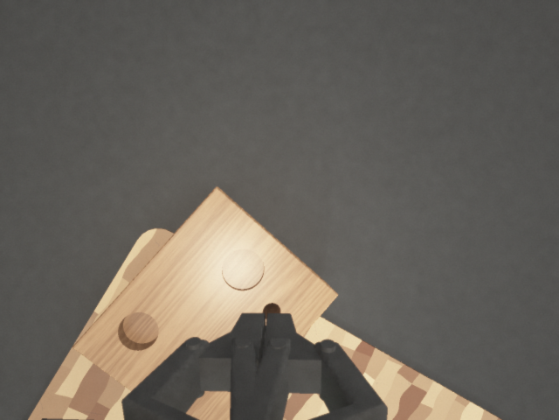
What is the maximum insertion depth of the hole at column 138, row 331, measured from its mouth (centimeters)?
0.8
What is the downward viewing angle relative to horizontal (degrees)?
82
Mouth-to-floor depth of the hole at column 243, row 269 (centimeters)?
0.3
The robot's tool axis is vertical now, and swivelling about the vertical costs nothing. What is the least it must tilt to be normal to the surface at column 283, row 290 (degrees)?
0
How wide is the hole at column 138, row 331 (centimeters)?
1.9
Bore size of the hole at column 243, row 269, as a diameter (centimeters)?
2.1
